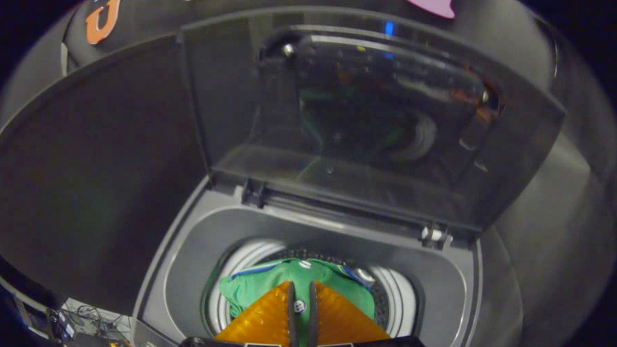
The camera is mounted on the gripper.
**Question:** What's the distance between the spot at pixel (342, 66) and the lid located at (368, 112)?
**Answer:** around 57mm

**Question:** quick q: the spot at pixel (408, 214) farther from cam than the lid located at (368, 112)? (Y/N)
**Answer:** Y

**Question:** closer one? the spot at pixel (342, 66) / the spot at pixel (259, 216)
**Answer:** the spot at pixel (342, 66)

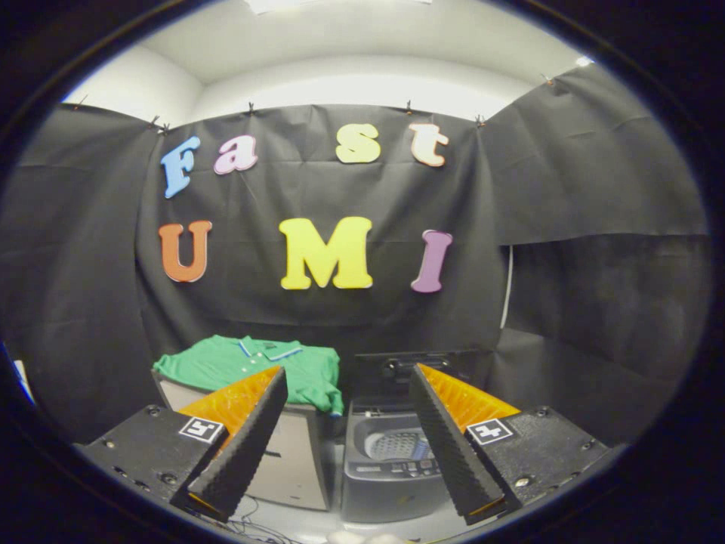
**Question:** What's the distance between the pale cabinet located at (287, 461) and the spot at pixel (472, 153)?
**Answer:** around 1466mm

**Question:** quick q: the spot at pixel (435, 227) farther from cam than the pale cabinet located at (287, 461)? (Y/N)
**Answer:** Y

**Question:** closer one? the green polo shirt located at (255, 365) / the drum located at (398, 446)
**Answer:** the green polo shirt

